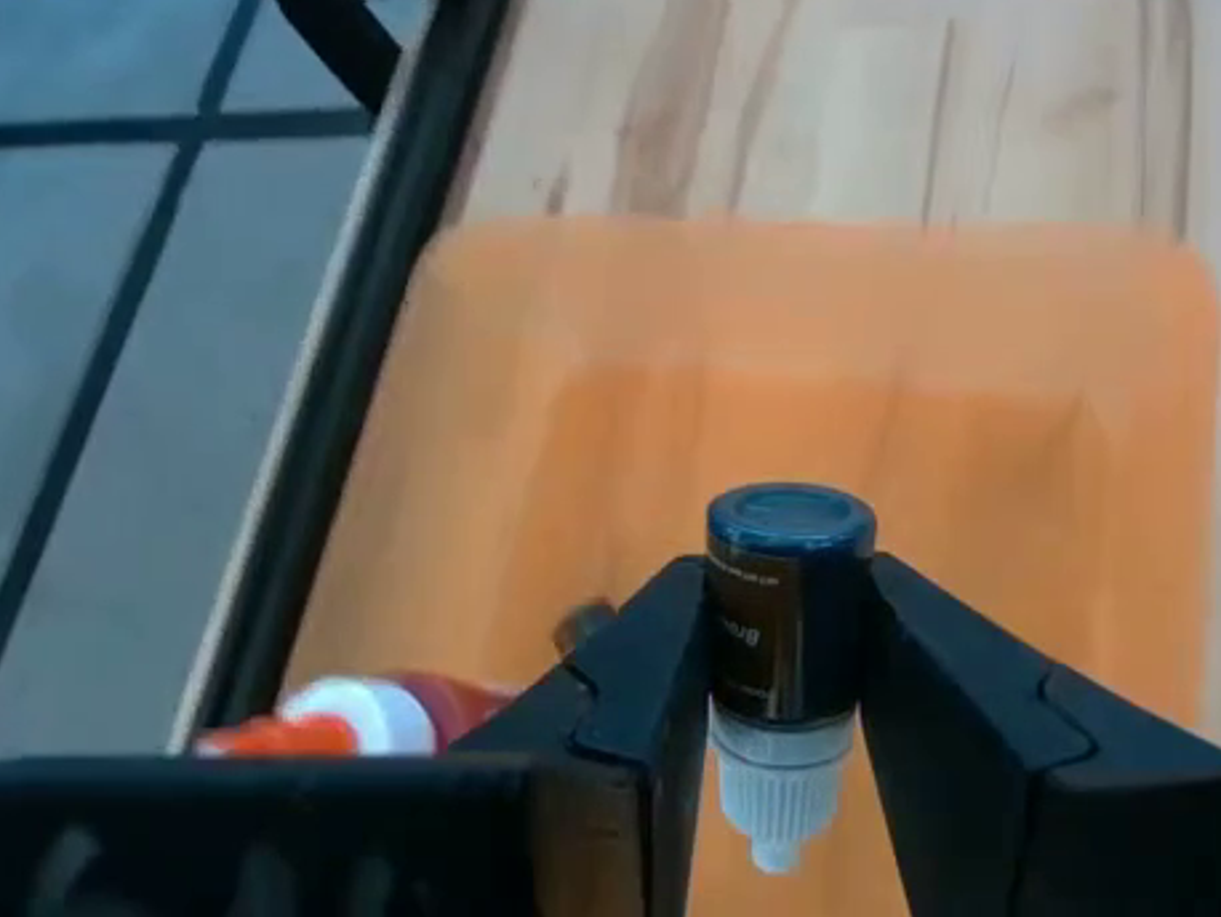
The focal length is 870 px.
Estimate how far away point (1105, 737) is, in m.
0.061
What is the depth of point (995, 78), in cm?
27.0
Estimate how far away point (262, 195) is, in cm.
160.5
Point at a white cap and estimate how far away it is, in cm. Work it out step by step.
Position in the image: (777, 763)
Endpoints: (721, 785), (835, 796)
Apparent span = √((835 − 721)² + (796 − 785)²) = 115 px
Real span ≈ 1.3 cm
Distance = focal length × real span ÷ apparent span = 870 × 1.3 ÷ 115 = 9.8 cm
